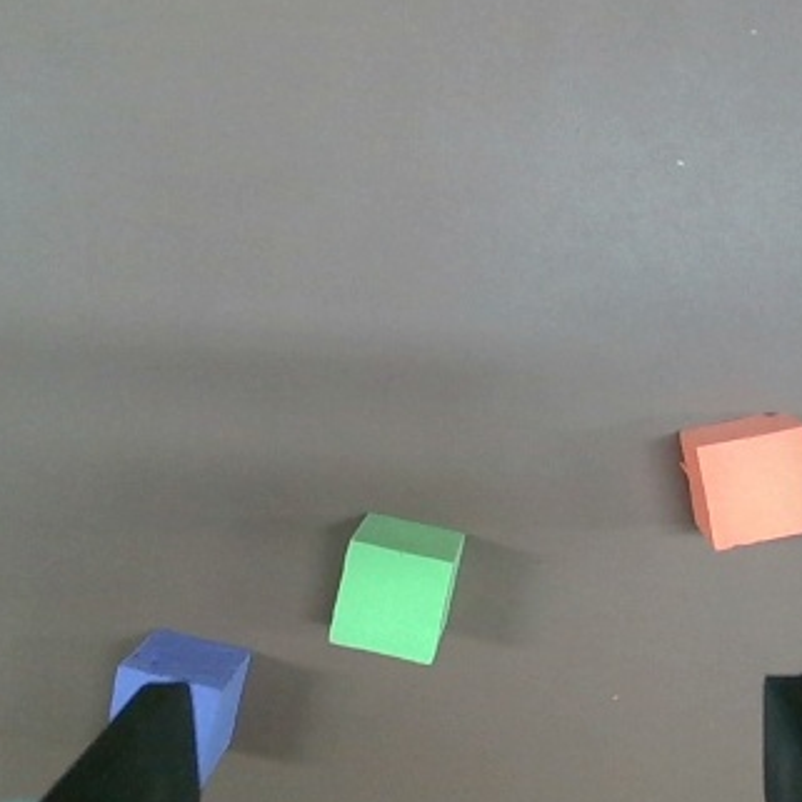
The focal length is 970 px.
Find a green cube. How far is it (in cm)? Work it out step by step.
Position in the image: (393, 608)
Endpoints: (382, 652), (410, 522)
Span in the image = √((410 - 382)² + (652 - 522)²) = 133 px
Physical span ≈ 7.4 cm
Depth = focal length · physical span / span in the image = 970 · 7.4 / 133 = 54.0 cm
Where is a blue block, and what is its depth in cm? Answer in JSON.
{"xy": [208, 665], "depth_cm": 55.8}
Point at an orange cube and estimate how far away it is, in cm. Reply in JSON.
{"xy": [748, 465], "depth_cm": 52.1}
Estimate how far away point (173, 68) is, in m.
0.56
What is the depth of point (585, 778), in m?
0.60
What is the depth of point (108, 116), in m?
0.56
